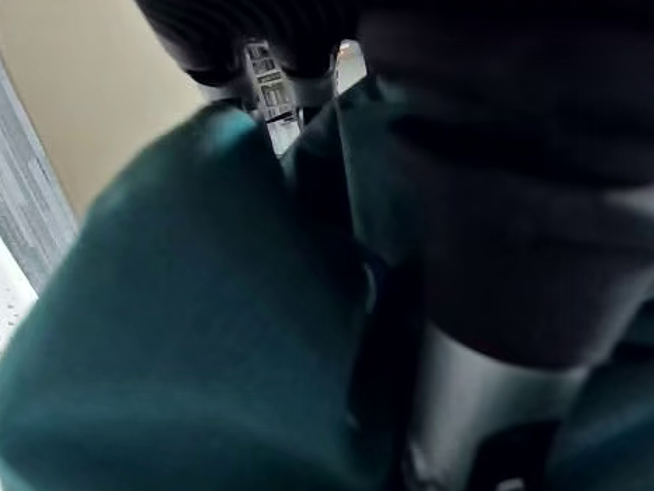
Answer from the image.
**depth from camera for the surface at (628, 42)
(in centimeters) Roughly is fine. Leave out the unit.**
4

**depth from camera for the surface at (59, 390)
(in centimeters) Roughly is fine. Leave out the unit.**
7

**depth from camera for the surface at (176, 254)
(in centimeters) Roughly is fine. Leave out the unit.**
7

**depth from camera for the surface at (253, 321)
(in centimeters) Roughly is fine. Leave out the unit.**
7

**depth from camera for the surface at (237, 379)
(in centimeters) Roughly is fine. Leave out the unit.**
7

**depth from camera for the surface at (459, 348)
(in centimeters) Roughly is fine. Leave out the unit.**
6

